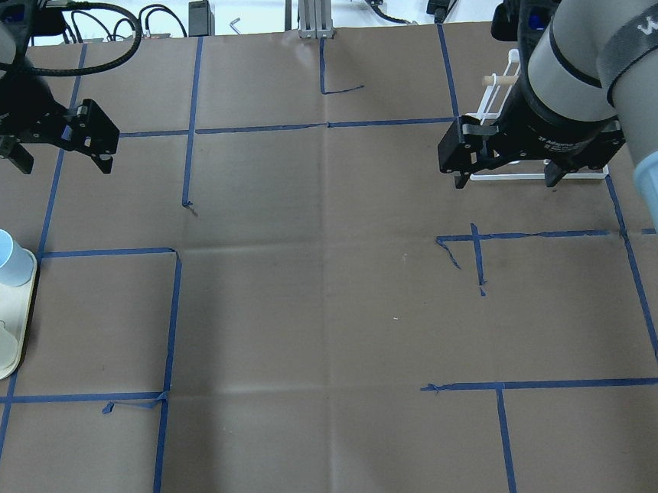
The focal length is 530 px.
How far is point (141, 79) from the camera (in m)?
1.05
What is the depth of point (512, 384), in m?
0.78
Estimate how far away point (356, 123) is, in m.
0.98
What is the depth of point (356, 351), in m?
0.81
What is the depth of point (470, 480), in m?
0.73
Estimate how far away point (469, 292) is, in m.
0.83
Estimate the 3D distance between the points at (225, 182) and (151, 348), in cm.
31.3
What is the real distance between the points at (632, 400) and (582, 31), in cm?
63.7
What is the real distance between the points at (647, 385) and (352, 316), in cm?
43.4
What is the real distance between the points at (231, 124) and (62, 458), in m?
0.62
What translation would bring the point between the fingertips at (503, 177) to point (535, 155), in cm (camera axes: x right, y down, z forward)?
-1.7, -0.1, -12.2
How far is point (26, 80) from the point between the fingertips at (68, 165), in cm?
15.2
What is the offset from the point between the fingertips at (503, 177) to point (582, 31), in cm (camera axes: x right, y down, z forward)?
-3.8, -5.2, -23.8
